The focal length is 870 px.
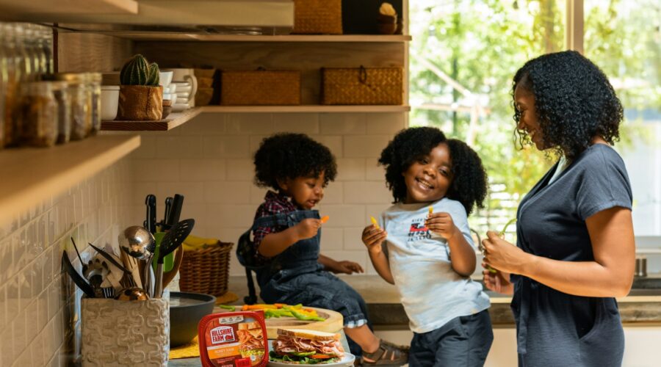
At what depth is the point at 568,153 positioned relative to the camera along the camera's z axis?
2.61m

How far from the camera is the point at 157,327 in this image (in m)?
2.18

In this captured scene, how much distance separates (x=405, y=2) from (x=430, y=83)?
1.46 ft

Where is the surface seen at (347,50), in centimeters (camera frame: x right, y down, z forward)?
(8, -66, 433)

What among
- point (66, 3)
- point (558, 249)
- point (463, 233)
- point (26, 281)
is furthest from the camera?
point (463, 233)

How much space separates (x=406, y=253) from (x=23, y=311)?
6.31 feet

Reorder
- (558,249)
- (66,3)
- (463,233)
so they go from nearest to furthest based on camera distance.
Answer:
(66,3) < (558,249) < (463,233)

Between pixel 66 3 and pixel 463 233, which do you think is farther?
pixel 463 233

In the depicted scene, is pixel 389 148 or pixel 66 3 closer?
pixel 66 3

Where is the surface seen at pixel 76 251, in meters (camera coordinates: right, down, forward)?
(-0.69, 0.18, 2.35)

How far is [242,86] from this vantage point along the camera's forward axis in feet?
13.6

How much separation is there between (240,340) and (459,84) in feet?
8.46

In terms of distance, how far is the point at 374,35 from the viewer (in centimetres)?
410

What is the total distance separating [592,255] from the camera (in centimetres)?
257

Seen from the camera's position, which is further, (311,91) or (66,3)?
(311,91)

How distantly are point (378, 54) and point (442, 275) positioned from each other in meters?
1.35

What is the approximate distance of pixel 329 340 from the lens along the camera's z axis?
95.4 inches

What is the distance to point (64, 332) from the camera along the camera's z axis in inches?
88.4

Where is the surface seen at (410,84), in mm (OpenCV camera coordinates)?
(415, -514, 4547)

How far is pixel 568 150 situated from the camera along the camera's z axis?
260 centimetres

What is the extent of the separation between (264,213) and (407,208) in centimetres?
59

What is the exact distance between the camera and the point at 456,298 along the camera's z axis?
3.41 metres

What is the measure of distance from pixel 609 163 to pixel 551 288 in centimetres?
42
